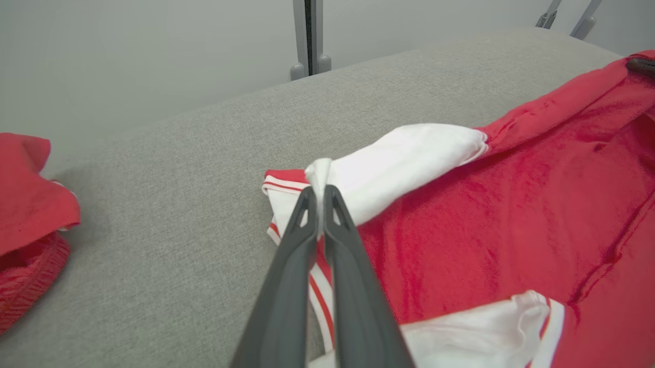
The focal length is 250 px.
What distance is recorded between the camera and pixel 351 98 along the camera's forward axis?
0.312 metres

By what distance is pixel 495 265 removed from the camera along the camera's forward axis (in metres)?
0.162

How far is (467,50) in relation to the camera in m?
0.409

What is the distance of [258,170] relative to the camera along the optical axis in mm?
234

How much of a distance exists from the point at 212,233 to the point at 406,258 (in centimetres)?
14.5

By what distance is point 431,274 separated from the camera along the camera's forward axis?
0.160 m

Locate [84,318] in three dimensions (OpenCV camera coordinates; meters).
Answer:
(-0.161, 0.095, 0.156)

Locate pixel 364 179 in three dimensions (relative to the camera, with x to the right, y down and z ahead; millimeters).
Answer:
(18, 2, 125)

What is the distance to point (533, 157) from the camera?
8.71 inches

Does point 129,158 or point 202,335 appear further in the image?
point 129,158

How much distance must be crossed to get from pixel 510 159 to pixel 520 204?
0.049 m

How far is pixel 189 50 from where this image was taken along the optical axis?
502 millimetres

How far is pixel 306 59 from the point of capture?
64.4 centimetres

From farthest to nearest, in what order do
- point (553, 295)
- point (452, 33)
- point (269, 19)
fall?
point (452, 33) → point (269, 19) → point (553, 295)

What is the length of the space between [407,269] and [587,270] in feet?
0.397

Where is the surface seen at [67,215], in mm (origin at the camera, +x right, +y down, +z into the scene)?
(-183, 28, 167)

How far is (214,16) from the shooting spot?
48.2 cm

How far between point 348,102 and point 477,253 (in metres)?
0.212

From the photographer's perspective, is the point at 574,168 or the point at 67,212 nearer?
the point at 67,212

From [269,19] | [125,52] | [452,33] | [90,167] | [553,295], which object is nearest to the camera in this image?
[553,295]

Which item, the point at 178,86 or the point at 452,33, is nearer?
the point at 178,86

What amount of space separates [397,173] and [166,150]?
9.85 inches

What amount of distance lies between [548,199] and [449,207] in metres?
0.081
